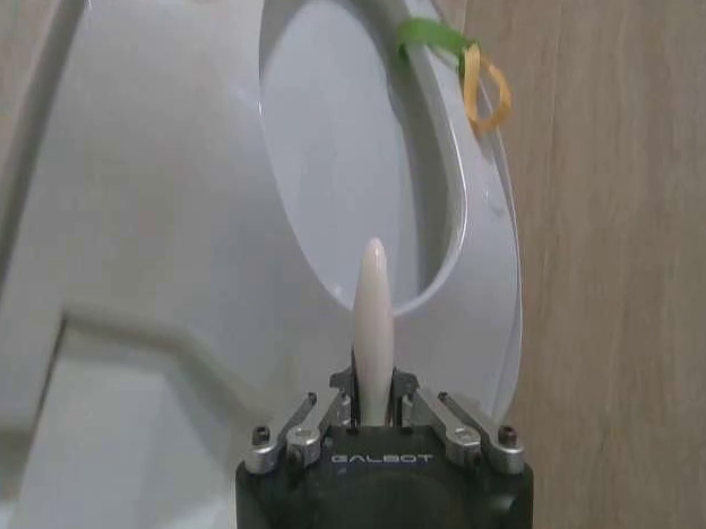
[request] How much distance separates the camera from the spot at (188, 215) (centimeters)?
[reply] around 20.2 cm
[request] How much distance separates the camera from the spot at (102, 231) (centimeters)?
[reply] around 18.5 cm
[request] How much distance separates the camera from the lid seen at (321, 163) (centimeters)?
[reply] around 33.8 cm
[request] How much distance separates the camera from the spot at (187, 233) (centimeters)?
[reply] around 20.3 cm
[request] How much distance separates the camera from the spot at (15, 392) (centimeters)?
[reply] around 17.4 cm
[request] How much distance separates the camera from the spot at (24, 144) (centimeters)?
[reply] around 17.1 cm
